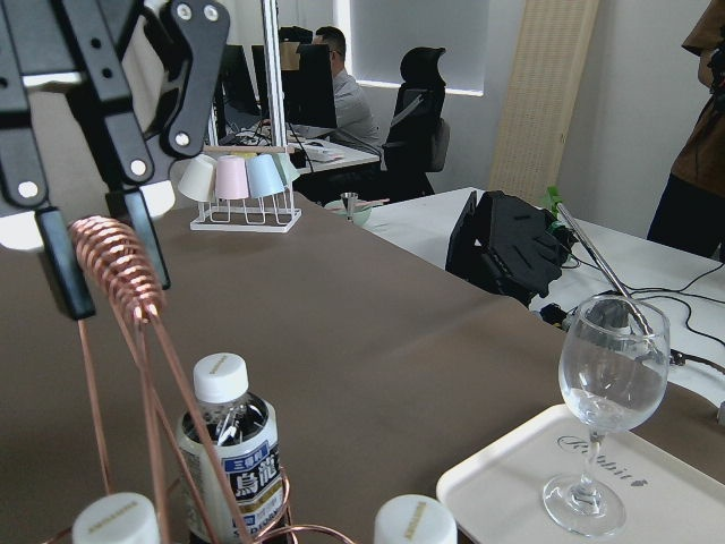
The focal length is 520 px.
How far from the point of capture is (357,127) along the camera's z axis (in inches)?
106.08

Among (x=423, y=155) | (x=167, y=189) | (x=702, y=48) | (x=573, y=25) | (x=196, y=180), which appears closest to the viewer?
(x=167, y=189)

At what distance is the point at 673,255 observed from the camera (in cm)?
124.0

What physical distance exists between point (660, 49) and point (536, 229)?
184.8 centimetres

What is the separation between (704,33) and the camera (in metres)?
1.261

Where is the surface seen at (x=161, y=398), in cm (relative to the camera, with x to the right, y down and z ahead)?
(-24.4, 15.5, 63.2)

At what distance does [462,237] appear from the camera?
101.2cm

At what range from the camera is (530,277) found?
0.911m

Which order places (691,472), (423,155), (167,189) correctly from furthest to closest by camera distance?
(423,155)
(691,472)
(167,189)

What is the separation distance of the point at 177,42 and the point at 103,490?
460mm

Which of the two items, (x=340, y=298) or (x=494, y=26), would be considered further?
(x=494, y=26)

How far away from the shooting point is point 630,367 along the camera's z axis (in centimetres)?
37.3

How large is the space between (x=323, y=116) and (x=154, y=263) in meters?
2.027

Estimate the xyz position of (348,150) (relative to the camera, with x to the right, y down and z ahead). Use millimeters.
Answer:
(-73, -563, 2453)

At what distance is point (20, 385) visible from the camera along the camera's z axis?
2.162 ft

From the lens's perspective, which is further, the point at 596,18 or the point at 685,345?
the point at 596,18

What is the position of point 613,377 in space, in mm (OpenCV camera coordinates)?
(181, 78, 380)

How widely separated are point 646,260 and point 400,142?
181.1 centimetres

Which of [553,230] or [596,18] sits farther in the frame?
[596,18]

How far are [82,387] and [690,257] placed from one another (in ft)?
4.157

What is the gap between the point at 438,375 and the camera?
0.661 m

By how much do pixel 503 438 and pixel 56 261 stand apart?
46.9cm

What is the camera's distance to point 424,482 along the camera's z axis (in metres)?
0.504
